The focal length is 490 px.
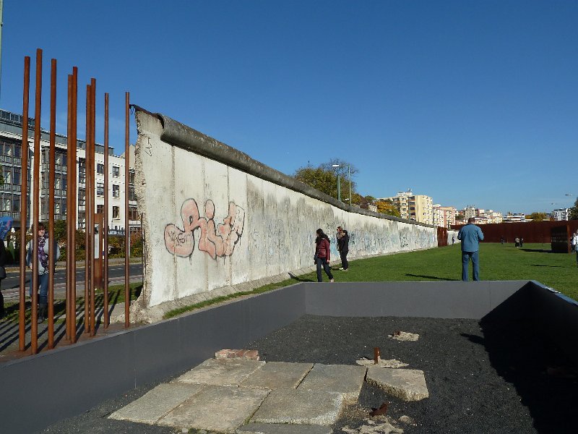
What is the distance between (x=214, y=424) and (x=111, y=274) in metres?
17.4

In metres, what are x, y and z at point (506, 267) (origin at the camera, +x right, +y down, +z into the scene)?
(7.74, 1.81, 17.25)

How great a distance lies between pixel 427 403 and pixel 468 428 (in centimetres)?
65

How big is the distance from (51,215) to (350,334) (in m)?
5.68

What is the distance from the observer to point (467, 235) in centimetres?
1162

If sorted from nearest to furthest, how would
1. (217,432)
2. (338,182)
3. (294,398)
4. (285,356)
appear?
(217,432)
(294,398)
(285,356)
(338,182)

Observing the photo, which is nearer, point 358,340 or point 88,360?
point 88,360

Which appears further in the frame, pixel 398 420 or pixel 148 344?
pixel 148 344

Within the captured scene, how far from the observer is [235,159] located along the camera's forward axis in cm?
934

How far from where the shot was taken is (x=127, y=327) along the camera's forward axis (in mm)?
5430

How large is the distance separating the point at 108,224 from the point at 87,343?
1.52m

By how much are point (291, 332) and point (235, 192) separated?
9.59 feet

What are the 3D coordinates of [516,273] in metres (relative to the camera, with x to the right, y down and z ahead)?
(6.80, 1.69, 14.48)

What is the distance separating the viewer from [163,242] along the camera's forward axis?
6828 mm

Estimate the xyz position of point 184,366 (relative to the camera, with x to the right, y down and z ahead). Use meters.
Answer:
(-1.28, 1.84, 5.97)

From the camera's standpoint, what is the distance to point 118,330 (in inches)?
206

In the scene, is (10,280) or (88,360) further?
(10,280)

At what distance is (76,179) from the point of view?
5.00 metres

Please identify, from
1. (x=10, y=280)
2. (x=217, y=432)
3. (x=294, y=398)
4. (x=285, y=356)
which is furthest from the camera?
(x=10, y=280)

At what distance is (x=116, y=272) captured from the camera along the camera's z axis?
21672 millimetres

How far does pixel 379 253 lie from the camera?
2941 cm

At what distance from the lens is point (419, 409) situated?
4.73m

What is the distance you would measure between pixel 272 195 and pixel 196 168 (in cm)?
422
